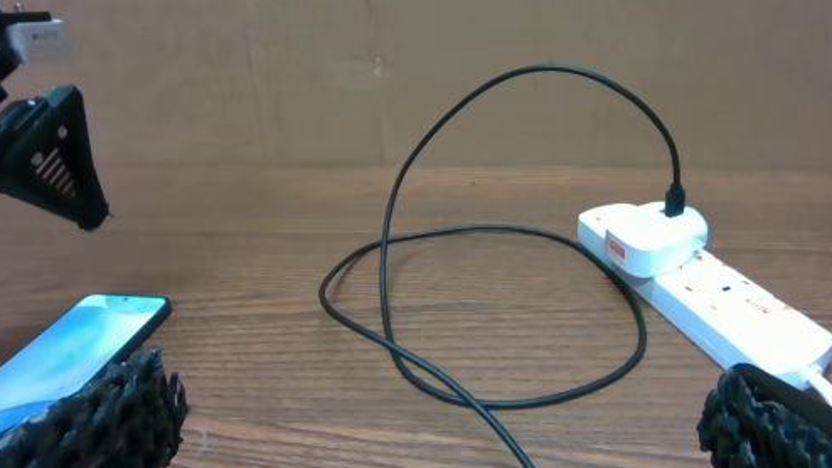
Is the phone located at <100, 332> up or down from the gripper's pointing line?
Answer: down
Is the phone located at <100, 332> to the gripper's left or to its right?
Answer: left
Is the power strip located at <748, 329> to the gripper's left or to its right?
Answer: right
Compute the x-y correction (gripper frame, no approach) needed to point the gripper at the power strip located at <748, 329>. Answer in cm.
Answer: right 17.7 centimeters, then down 14.4 centimeters
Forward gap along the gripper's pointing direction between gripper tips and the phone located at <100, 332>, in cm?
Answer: 23.4 centimeters
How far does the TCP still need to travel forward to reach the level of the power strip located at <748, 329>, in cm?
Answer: 19.5 centimeters
